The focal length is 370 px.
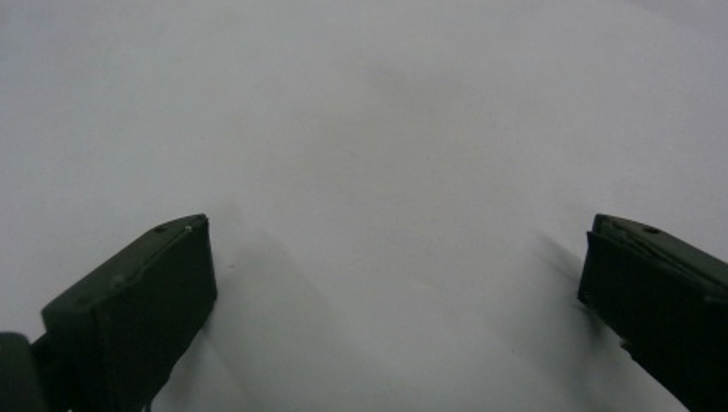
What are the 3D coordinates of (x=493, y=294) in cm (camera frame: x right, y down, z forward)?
(3.3, 2.3, 9.6)

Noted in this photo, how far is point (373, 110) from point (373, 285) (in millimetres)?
57

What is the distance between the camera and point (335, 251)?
0.331ft

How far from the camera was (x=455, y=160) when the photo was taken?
0.370ft

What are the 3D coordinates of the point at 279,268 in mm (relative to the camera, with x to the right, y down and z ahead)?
(-22, 17, 99)

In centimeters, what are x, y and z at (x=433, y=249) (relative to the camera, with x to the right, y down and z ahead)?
(1.9, 1.2, 10.1)

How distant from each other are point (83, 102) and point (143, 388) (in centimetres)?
10.6

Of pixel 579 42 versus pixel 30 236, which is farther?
pixel 579 42

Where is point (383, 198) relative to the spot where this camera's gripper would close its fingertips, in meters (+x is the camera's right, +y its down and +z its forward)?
(-0.003, -0.009, -0.005)

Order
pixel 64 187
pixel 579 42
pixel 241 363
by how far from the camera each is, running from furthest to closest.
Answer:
1. pixel 579 42
2. pixel 64 187
3. pixel 241 363

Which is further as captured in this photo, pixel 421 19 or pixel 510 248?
pixel 421 19

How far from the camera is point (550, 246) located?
101 mm

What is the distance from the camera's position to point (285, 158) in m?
0.113

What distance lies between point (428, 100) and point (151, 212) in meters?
0.091

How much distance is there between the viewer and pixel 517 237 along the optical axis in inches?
4.03

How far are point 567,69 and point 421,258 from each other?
87 millimetres

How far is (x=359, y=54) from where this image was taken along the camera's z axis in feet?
0.433

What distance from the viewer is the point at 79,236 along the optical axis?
10.3cm

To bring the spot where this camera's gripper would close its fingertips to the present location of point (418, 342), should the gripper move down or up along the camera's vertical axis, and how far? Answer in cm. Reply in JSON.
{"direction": "down", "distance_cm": 2.7}

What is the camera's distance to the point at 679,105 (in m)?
0.121

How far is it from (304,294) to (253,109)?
6.4 centimetres

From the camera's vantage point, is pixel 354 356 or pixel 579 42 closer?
pixel 354 356

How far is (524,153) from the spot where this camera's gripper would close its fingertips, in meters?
0.046

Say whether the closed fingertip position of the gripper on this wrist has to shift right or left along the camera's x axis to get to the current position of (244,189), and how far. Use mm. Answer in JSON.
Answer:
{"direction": "left", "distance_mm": 43}

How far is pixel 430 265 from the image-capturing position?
9.9cm

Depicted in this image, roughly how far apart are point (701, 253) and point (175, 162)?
0.128 meters

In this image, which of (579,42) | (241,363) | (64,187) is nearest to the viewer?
(241,363)
